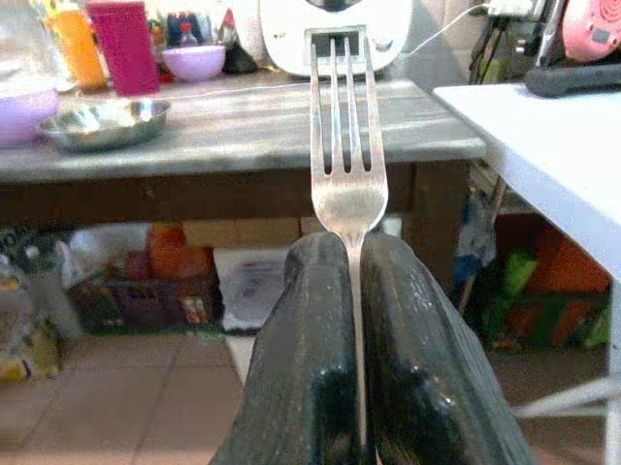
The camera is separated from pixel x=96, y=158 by 17.9 in.
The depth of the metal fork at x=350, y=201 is 4.7 in.
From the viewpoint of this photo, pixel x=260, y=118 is 22.1 in away.
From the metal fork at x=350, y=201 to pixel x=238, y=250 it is 37.1 in.
